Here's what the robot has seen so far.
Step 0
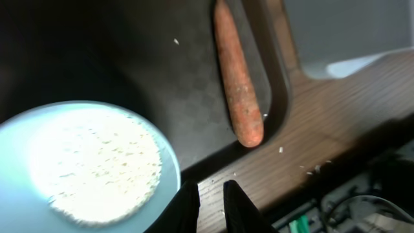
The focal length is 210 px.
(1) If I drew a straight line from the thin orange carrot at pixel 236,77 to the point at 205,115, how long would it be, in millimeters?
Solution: ~46 millimetres.
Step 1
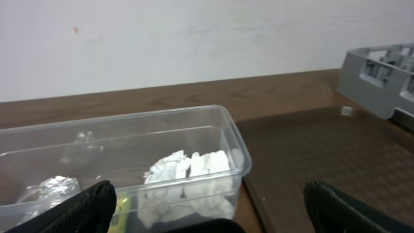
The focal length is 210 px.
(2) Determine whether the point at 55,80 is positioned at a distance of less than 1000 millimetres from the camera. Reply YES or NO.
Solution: YES.
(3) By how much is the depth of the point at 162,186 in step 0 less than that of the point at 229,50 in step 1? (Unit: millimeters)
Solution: 418 millimetres.
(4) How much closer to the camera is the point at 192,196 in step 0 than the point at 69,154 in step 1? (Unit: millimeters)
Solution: 218 millimetres.
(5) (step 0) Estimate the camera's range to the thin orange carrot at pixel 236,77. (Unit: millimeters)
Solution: ~176 millimetres.
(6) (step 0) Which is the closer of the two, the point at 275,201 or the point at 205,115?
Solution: The point at 205,115.
